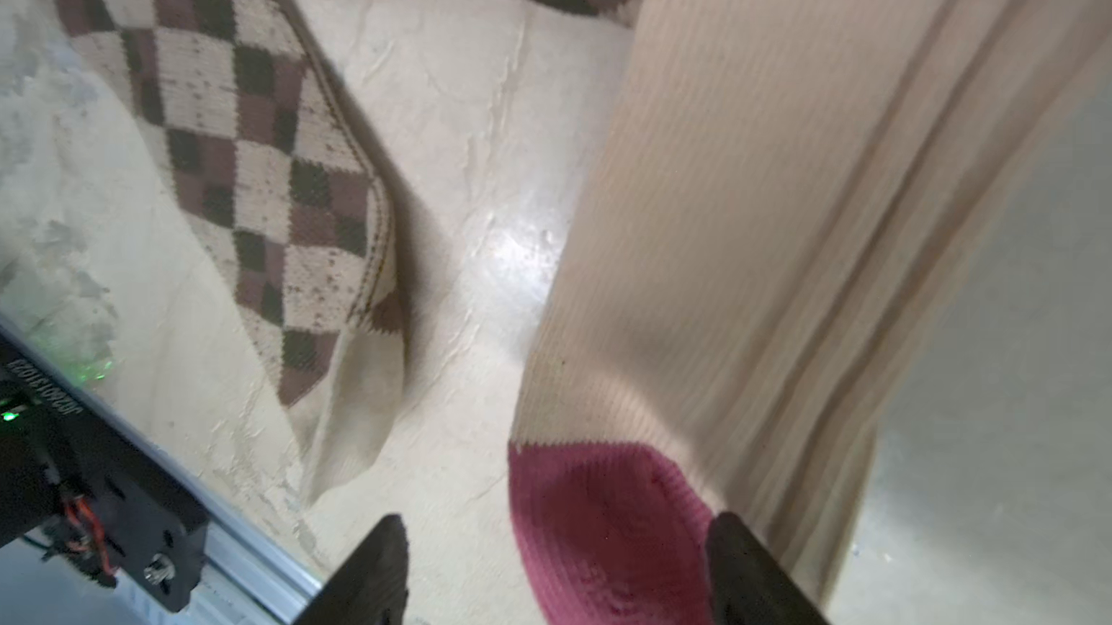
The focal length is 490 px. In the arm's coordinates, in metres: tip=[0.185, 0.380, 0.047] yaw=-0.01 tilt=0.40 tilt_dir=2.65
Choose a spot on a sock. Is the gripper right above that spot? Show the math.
Sock: pixel (894, 1)
Spot straight below the gripper: (574, 517)
Offset right in the image ≈ 0.047 m
Offset up in the image ≈ 0.093 m
Image right, in the arm's axes = (cos(yaw), sin(yaw)) = (cos(-0.01), sin(-0.01)) = (1.000, -0.010)
Image up, in the arm's axes = (-sin(yaw), cos(yaw)) = (0.010, 1.000)
Move = offset right · image right + offset up · image up = 0.047 · (1.000, -0.010) + 0.093 · (0.010, 1.000) = (0.048, 0.093) m
Goal = tip + move = (0.185, 0.380) + (0.048, 0.093) = (0.233, 0.473) m
Distance to move = √(0.048² + 0.093²) = 0.105 m
Lined up (within 0.02 m)? 0.105 ≥ 0.02, so no
